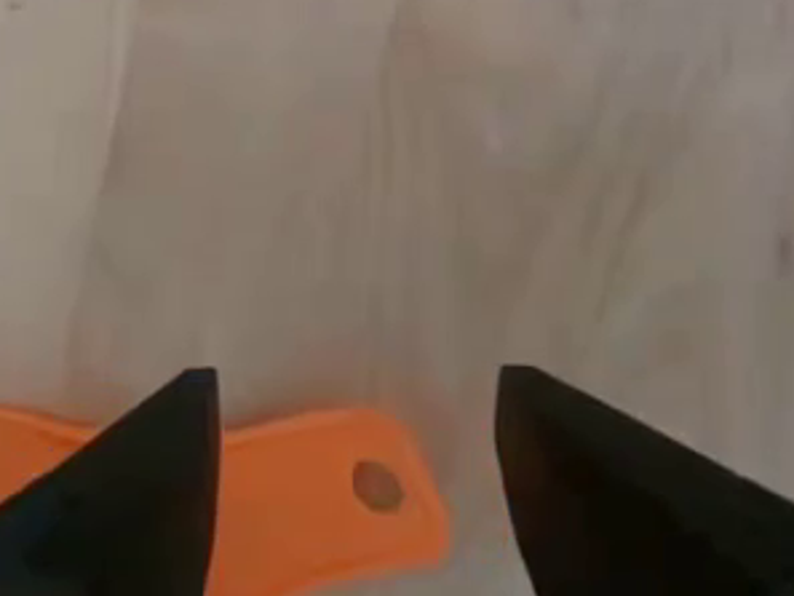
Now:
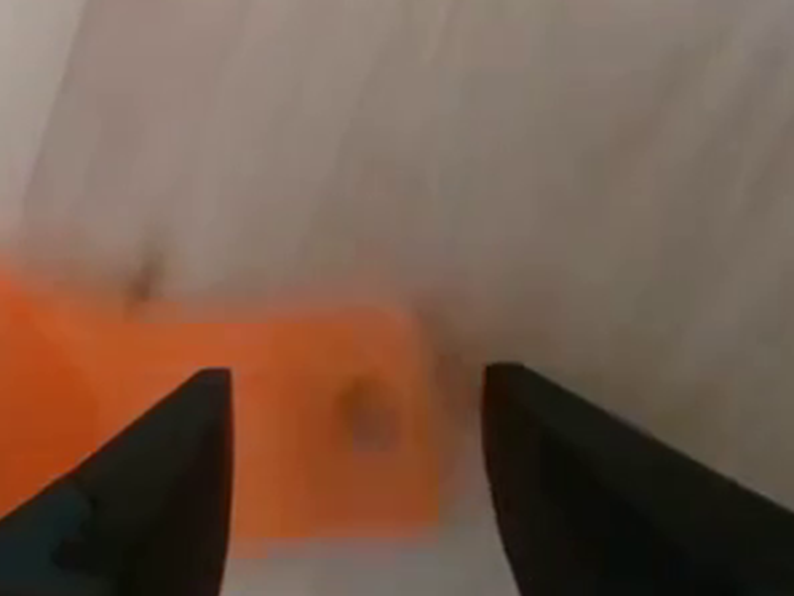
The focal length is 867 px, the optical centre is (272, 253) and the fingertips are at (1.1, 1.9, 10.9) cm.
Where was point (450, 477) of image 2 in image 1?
[450, 532]
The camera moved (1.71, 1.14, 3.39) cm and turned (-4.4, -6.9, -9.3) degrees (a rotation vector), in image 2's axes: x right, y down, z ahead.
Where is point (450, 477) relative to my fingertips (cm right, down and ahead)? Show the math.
Same point in image 1: (450, 532)
Lens distortion: small
With the camera's turn undone = (450, 532) rotated by (4.4, 6.9, 9.3) degrees = (513, 501)
Parallax in x = 513 - 450 = 63 px
Pixels from centre = 513 - 272 = 241 px
Depth = (focal length · move right - pixels from centre · move ahead) / parallax = (867 · 1.71 - 241 · 3.39) / 63 = (1482.57 - 816.99) / 63 = 665.58 / 63 = 10.6 cm
Right of the camera = (x - centre x) · depth / focal length = (450 - 272) · 10.6 / 867 = 2.2 cm
Down from the camera = (y - centre y) · depth / focal length = (477 - 253) · 10.6 / 867 = 2.7 cm
Offset = (right, down, depth) - fingertips = (2.2, 2.7, 10.6) - (1.1, 1.9, 10.9) = (1.1, 0.8, -0.3) cm
If I closed now, would that point be between the fingertips? yes
